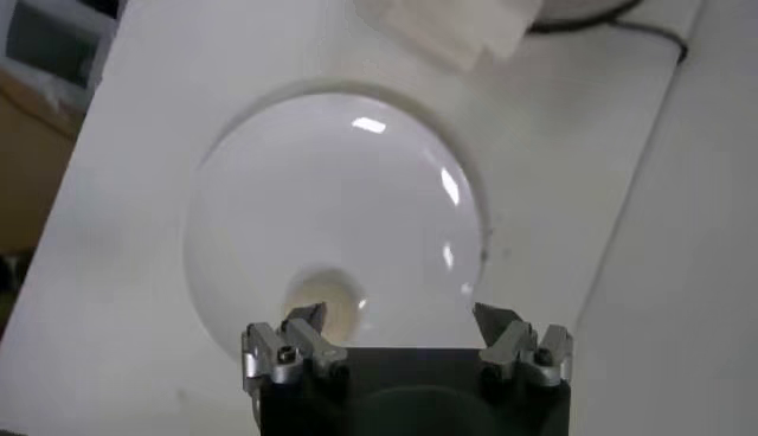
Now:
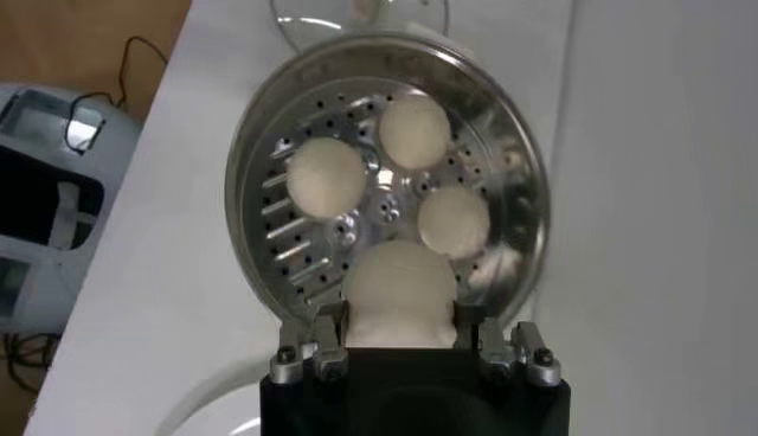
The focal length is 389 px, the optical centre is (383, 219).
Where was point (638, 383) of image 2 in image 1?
out of view
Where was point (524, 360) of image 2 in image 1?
on the gripper
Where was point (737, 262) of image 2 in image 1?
out of view
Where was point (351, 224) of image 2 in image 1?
out of view
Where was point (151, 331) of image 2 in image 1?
[218, 27]
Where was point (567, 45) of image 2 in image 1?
out of view
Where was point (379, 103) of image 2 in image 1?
out of view
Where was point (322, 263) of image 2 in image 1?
out of view
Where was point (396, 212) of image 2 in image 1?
out of view
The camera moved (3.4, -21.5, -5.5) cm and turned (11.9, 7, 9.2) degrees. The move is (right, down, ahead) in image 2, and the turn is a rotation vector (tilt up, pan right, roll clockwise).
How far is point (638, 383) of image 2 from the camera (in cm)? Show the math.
In image 1: out of view, so can't triangulate
Depth ≈ 41.0 cm
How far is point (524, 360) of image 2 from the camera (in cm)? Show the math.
In image 1: it moves with the camera, so can't triangulate
Depth ≈ 15.9 cm
